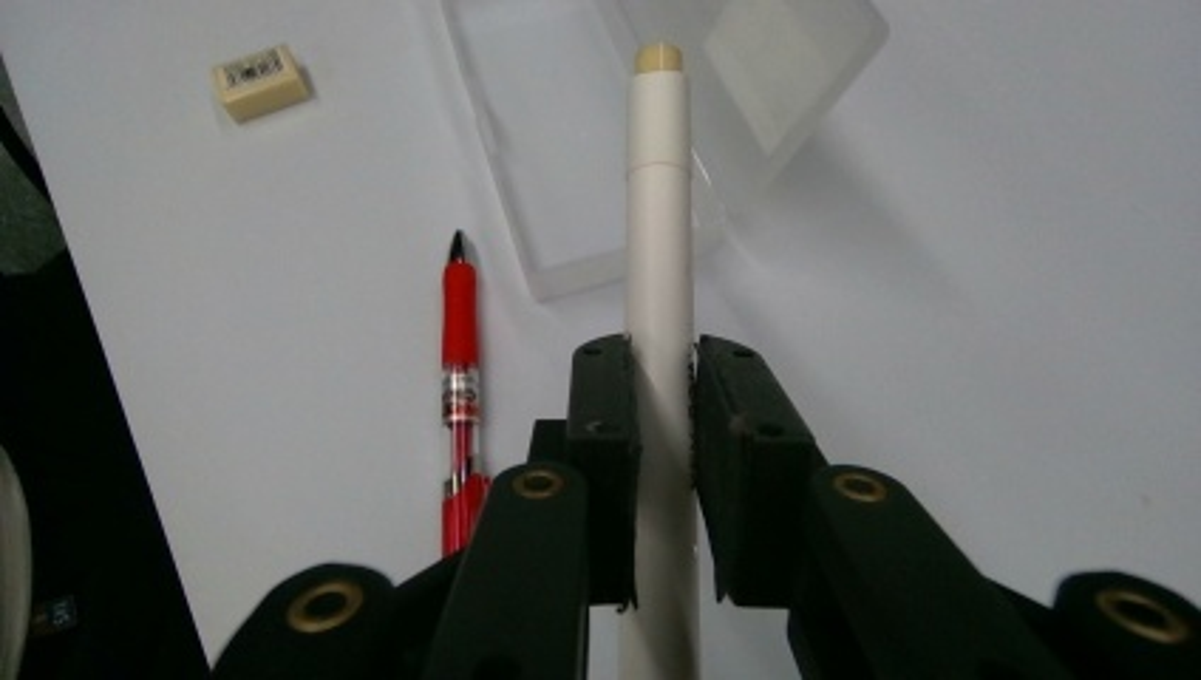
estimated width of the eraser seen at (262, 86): 3 cm
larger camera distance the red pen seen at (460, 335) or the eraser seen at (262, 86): The eraser
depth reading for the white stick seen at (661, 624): 9 cm
